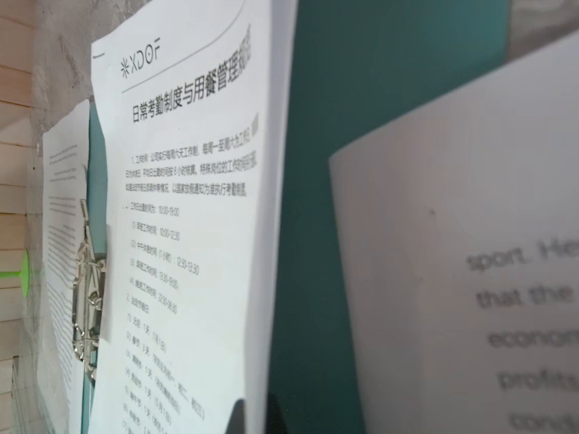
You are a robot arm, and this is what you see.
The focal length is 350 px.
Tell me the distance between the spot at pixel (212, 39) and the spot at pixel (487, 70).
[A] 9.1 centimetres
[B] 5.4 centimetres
[A]
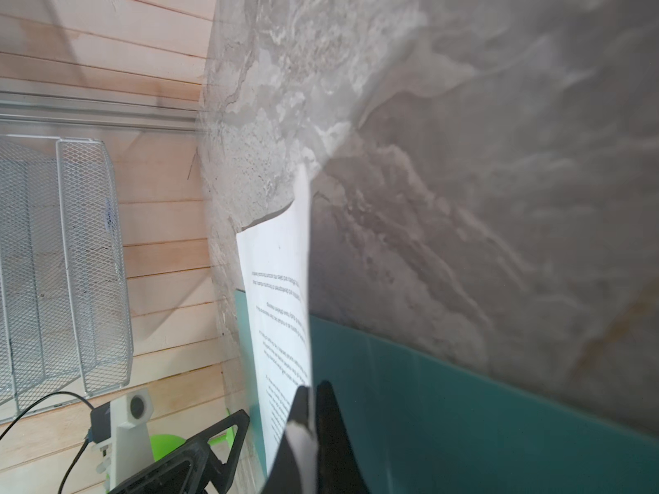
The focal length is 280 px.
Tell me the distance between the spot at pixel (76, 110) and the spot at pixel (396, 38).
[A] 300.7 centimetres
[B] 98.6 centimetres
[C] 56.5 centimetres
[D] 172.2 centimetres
[C]
